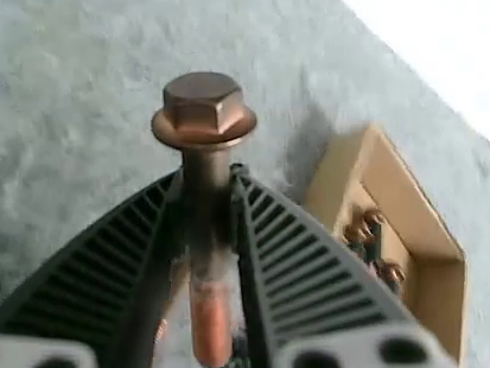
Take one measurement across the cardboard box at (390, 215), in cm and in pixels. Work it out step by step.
Physical size: about 16.1 cm
Edges: (326, 151), (465, 292)
Size in the image = sqrt((465 - 326)^2 + (292 - 151)^2) = 198 px
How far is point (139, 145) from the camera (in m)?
0.295
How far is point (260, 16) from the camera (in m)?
0.457
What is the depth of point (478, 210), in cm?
70.6
